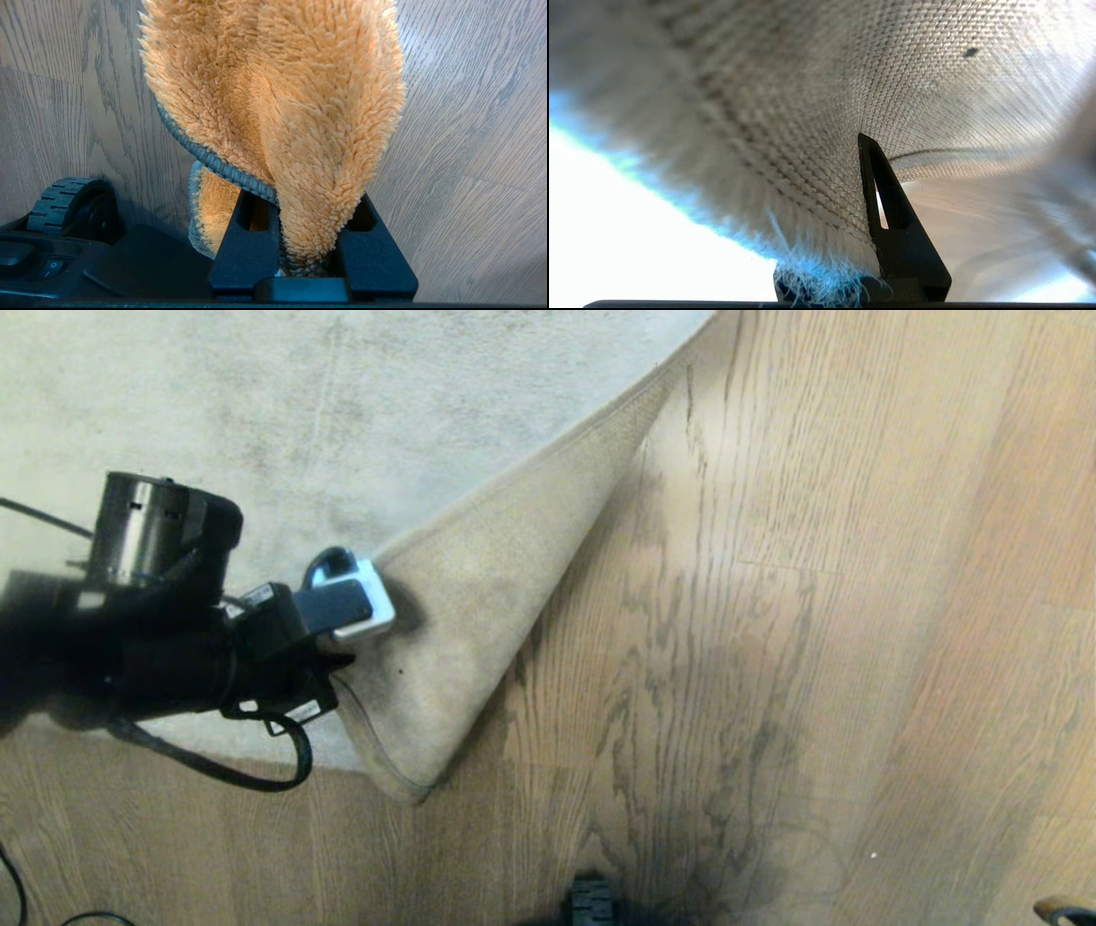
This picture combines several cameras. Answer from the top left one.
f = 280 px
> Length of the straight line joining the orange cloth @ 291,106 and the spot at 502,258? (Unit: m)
0.680
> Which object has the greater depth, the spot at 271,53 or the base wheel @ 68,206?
base wheel @ 68,206
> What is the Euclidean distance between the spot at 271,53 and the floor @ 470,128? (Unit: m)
0.469
